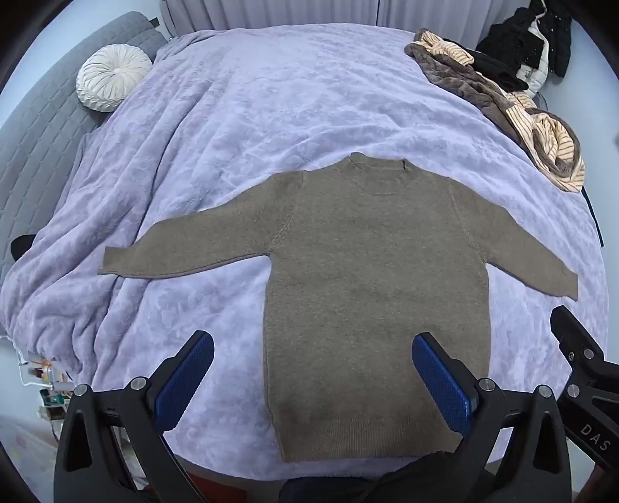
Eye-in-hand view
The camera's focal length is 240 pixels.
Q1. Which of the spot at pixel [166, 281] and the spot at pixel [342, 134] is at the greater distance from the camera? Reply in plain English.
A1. Looks like the spot at pixel [342, 134].

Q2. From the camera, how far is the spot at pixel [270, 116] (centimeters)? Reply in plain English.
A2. 51.4 cm, roughly.

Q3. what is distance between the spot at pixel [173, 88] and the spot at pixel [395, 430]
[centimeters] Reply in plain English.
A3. ~107.7 cm

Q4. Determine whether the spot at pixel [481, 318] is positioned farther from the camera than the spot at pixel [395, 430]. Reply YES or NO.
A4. YES

